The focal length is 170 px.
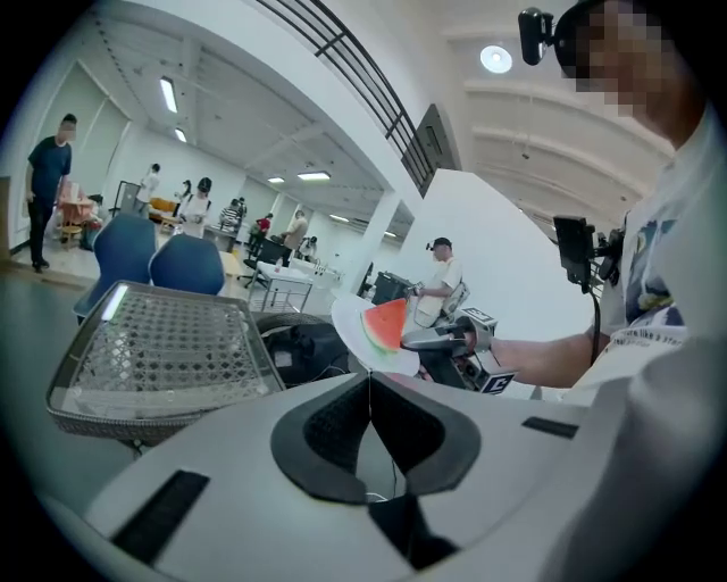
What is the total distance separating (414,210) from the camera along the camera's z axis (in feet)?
11.05

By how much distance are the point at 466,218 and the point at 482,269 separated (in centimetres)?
104.8

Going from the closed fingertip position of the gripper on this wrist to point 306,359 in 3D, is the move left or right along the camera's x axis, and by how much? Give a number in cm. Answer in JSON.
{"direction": "left", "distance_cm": 29.9}

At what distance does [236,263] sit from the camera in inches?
69.10

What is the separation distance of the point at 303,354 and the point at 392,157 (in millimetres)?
2873

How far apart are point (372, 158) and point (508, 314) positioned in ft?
10.36

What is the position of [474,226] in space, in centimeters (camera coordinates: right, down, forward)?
(203.6, -114.4, 277.9)

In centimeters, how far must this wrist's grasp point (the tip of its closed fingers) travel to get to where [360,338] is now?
10.6

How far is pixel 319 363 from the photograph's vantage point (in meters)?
0.75

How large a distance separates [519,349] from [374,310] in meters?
0.27

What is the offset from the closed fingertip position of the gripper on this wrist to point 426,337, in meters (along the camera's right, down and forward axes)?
(0.090, 0.024, 0.147)

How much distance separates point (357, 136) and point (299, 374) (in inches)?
99.07

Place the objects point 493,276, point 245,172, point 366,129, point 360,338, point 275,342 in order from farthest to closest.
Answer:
point 245,172
point 493,276
point 366,129
point 275,342
point 360,338

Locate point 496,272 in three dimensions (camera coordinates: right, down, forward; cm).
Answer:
(224.3, -27.2, 248.9)

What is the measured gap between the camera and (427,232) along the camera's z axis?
3291mm

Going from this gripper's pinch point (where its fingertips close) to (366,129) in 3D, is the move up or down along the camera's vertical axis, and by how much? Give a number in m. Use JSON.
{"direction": "up", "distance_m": 2.110}

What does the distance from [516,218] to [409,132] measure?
249.0 cm

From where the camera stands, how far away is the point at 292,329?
857 millimetres

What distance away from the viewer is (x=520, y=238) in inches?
90.83

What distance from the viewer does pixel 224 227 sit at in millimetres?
3173

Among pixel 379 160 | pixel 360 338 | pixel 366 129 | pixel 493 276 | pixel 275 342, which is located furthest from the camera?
pixel 493 276

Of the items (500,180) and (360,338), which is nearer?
(360,338)

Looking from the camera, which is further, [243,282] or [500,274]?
[243,282]

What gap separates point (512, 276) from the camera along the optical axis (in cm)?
233.9

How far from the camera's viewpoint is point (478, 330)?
24.0 cm

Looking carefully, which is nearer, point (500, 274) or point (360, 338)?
point (360, 338)

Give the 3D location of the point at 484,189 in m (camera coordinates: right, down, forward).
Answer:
(2.369, -1.961, 2.715)
